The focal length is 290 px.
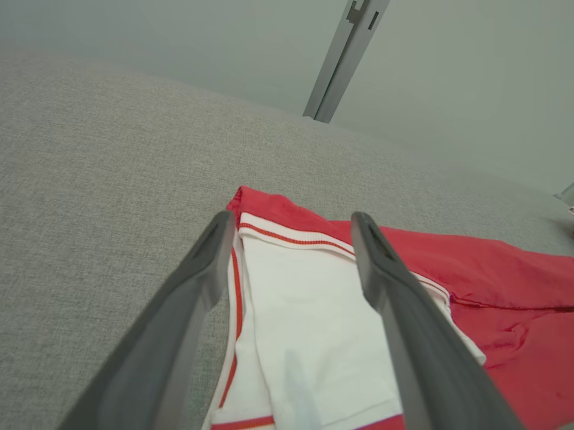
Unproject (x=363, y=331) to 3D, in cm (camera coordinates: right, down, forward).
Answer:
(5.0, 7.5, 18.8)

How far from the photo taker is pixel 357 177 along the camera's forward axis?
326 mm

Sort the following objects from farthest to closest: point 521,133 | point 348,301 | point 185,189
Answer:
point 521,133
point 185,189
point 348,301

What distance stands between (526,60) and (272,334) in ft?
2.92

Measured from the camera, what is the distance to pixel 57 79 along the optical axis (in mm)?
279

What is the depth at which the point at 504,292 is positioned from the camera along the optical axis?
248 mm

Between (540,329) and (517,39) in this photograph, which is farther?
(517,39)

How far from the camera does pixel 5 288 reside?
144 millimetres

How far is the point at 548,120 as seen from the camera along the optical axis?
2.624 ft

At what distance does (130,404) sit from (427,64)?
2.606 ft

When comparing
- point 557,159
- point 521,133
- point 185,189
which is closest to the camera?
point 185,189

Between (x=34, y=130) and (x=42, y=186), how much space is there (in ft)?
0.22

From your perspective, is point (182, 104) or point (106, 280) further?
point (182, 104)

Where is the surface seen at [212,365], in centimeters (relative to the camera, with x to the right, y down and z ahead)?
(-4.0, 8.1, 15.6)

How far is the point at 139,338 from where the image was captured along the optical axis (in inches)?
2.42

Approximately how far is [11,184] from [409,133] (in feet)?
2.68

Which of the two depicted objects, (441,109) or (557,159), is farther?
(557,159)

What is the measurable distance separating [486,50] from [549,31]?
6.03 inches

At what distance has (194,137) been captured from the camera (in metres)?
0.28

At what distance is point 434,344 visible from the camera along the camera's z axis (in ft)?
0.20

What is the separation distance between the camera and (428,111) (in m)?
0.74

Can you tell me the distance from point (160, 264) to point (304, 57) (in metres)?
0.58

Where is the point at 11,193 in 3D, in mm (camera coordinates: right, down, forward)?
(-178, -14, 178)
